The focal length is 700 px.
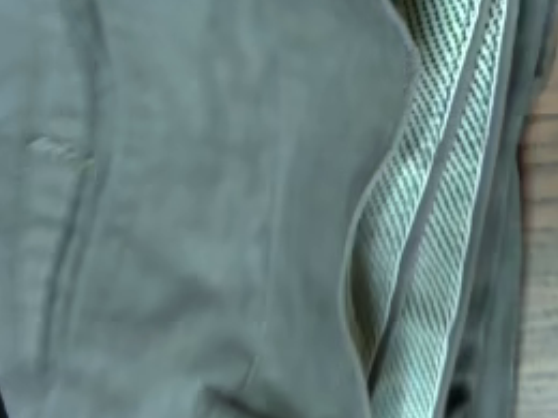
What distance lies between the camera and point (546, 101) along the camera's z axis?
16.6 centimetres

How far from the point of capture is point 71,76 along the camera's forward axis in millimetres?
212

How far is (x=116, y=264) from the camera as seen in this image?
223 millimetres

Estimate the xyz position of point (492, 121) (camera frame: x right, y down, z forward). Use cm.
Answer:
(4.9, -2.0, 15.4)

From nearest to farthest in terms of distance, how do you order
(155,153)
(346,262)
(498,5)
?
(498,5) → (346,262) → (155,153)

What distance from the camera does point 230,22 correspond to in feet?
0.579

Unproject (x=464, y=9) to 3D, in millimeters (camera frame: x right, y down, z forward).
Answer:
(40, -43, 145)

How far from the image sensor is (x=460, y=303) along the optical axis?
0.568 feet

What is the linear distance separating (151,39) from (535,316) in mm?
130

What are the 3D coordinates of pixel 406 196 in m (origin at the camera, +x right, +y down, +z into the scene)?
(0.031, -0.003, 0.167)

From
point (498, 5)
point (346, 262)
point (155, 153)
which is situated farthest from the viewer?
point (155, 153)

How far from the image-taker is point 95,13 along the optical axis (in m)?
0.200

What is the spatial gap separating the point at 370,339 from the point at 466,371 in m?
0.031

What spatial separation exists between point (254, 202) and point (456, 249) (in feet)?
0.185

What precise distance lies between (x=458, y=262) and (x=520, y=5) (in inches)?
2.48

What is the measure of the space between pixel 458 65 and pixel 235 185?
72mm

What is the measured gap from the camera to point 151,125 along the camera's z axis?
201 millimetres

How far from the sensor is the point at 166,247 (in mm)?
213

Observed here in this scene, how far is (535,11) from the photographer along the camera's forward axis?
153 millimetres

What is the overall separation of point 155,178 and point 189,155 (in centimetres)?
1.6

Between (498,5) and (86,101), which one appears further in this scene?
(86,101)
